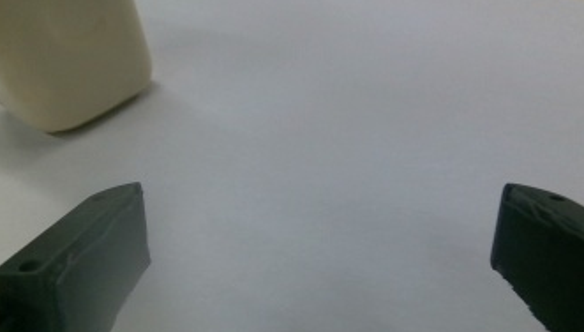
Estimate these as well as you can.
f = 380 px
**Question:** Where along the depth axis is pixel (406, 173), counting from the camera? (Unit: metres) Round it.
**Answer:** ~0.18 metres

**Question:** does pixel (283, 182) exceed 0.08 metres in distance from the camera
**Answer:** yes

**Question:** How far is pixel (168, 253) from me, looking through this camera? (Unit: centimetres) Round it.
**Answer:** ~15 centimetres

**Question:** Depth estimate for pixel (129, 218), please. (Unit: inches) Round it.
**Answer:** ~3 inches

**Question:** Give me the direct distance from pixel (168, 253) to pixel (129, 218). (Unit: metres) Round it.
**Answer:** ~0.08 metres

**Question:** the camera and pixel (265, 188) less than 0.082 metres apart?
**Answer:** no

